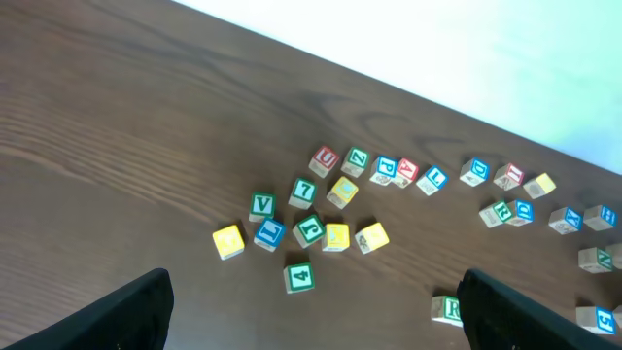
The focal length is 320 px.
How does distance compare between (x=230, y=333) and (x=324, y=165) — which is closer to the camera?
(x=230, y=333)

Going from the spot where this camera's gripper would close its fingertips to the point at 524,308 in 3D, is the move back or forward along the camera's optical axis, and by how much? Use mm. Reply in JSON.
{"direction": "back", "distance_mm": 27}

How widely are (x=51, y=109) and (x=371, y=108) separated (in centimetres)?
47.9

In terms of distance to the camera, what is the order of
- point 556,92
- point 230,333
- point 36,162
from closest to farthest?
1. point 230,333
2. point 36,162
3. point 556,92

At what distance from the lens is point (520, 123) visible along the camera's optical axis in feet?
1.971

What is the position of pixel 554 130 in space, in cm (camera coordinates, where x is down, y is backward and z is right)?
(-8.5, -59.5, 45.9)

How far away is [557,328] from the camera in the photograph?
61mm

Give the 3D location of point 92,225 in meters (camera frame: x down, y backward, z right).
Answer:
(0.060, -0.380, -0.268)

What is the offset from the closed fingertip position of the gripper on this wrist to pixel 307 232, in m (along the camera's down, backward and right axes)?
(0.040, -0.311, -0.006)

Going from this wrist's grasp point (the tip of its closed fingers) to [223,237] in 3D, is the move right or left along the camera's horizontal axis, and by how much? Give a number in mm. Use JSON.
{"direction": "left", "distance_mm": 107}

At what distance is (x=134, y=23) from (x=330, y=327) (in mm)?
557

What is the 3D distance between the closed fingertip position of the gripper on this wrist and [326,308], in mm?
337

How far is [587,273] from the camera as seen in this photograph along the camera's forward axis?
51.9cm

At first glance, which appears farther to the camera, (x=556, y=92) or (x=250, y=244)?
(x=556, y=92)

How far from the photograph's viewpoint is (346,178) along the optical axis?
1.597ft

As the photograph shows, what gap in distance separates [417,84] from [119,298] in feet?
1.941

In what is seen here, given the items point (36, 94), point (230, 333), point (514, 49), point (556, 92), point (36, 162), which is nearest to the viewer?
point (230, 333)

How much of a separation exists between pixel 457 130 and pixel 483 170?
0.329ft

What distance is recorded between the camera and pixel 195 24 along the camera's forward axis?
1.790ft

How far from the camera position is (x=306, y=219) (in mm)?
420

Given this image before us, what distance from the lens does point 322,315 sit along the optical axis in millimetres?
399

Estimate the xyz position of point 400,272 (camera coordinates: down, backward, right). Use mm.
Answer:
(138, -445, 124)

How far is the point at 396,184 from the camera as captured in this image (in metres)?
0.500

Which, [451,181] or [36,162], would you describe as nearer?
[36,162]

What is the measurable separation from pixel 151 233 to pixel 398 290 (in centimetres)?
33.4

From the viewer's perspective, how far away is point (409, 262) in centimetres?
45.5

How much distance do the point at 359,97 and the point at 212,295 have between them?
39.2 cm
